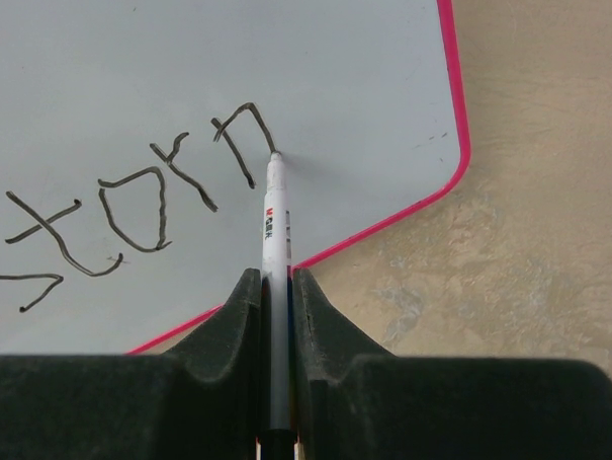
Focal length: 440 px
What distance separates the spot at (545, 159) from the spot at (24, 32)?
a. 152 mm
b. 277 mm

b.

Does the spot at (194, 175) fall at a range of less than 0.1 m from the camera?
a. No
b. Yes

a.

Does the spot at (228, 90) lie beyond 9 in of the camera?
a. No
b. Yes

a.

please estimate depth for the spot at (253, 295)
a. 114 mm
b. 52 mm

a.

